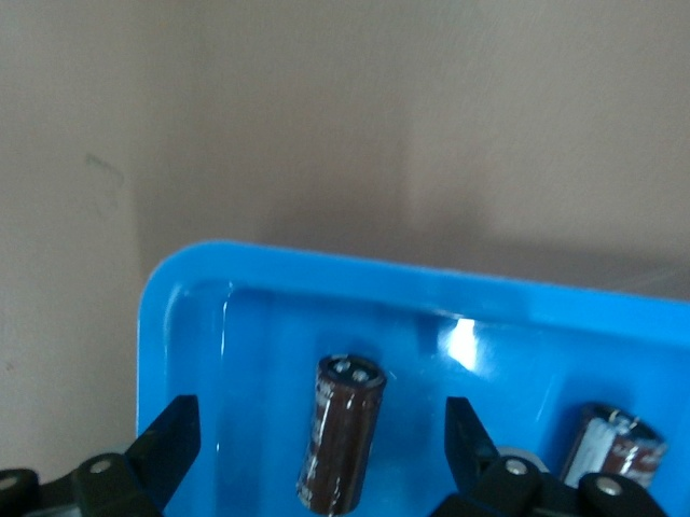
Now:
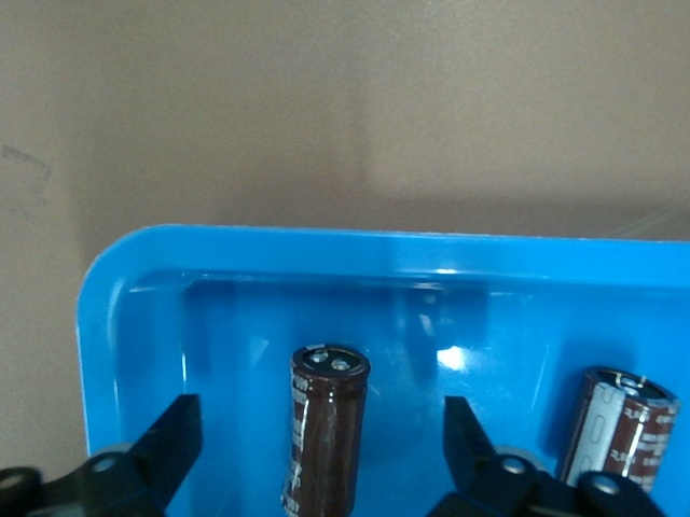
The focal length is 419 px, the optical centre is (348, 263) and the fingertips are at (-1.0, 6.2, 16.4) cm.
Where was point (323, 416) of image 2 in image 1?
[341, 420]
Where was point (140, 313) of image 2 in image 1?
[192, 314]
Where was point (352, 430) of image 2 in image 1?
[365, 433]
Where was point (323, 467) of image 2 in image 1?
[337, 464]
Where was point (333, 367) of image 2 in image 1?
[354, 378]
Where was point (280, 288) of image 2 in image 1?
[314, 301]
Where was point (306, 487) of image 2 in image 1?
[320, 479]
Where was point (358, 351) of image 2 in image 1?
[377, 364]
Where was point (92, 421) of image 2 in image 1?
[142, 401]
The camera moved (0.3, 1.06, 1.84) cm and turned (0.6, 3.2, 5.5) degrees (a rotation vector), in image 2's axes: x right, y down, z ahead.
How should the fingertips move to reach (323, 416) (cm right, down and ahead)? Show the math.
Same point in image 1: (341, 420)
Lens distortion: small, but the point shifts too little to triangulate reliably
Depth ≈ 14.1 cm
Right of the camera = (x - centre x) × depth / focal length = (323 - 348) × 14.1 / 419 = -0.8 cm
Down from the camera = (y - centre y) × depth / focal length = (416 - 263) × 14.1 / 419 = 5.1 cm
Offset = (right, down, depth) - fingertips = (-0.8, 5.1, 14.1) - (-1.0, 6.2, 16.4) = (0.2, -1.1, -2.3) cm
Between the fingers? maybe
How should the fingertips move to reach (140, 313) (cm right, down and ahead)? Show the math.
Same point in image 1: (192, 314)
Lens distortion: small
With the camera's turn undone = (192, 314) rotated by (-0.6, -3.2, -5.5) degrees = (171, 336)
Shift in x = 171 - 140 = 31 px
Pixels from centre = 171 - 348 = -177 px
Depth = (focal length × move right - pixels from centre × move ahead) / shift = (419 × 0.3 - (-177) × 1.84) / 31 = (125.7 - (-325.68)) / 31 = 451.38 / 31 = 14.6 cm
Right of the camera = (x - centre x) × depth / focal length = (140 - 348) × 14.6 / 419 = -7.2 cm
Down from the camera = (y - centre y) × depth / focal length = (313 - 263) × 14.6 / 419 = 1.7 cm
Offset = (right, down, depth) - fingertips = (-7.2, 1.7, 14.6) - (-1.0, 6.2, 16.4) = (-6.2, -4.5, -1.8) cm
Between the fingers? no
